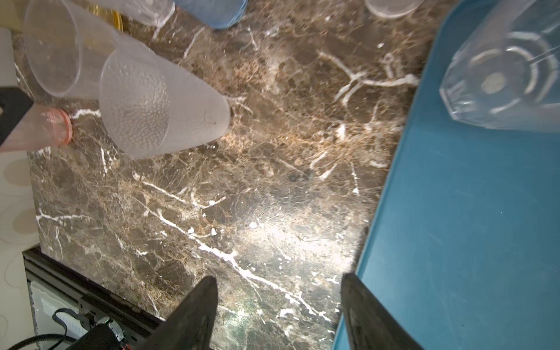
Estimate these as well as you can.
| the blue tray located at (459,264) offset from gripper (L/R) (centimetres; positive means right) | 16.5 |
| jaw tips to the blue tray located at (459,264) forward along the tool axis (centimetres) | 6.5 |
